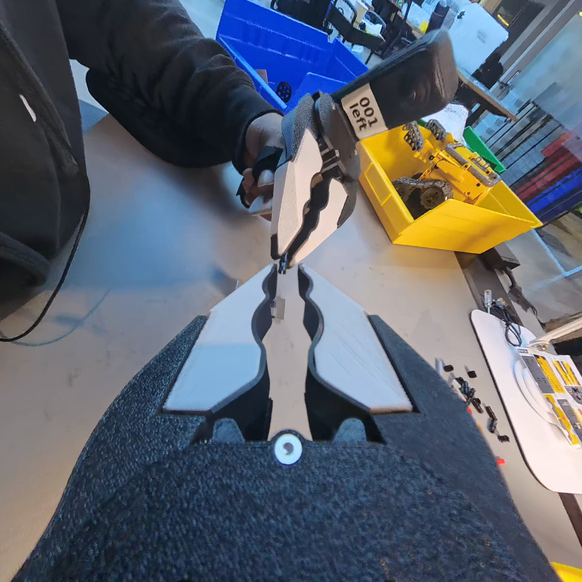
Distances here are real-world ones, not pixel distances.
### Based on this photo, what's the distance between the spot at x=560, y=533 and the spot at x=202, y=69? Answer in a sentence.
The distance is about 59 centimetres.

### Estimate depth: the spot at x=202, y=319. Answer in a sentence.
The depth is 9 centimetres.

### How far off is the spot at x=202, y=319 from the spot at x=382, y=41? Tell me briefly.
Roughly 247 centimetres in a straight line.

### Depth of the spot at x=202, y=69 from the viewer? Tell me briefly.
Close to 25 centimetres.

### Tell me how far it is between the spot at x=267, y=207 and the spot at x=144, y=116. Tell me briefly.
About 23 centimetres, straight-line.

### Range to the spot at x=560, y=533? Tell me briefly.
24 centimetres.

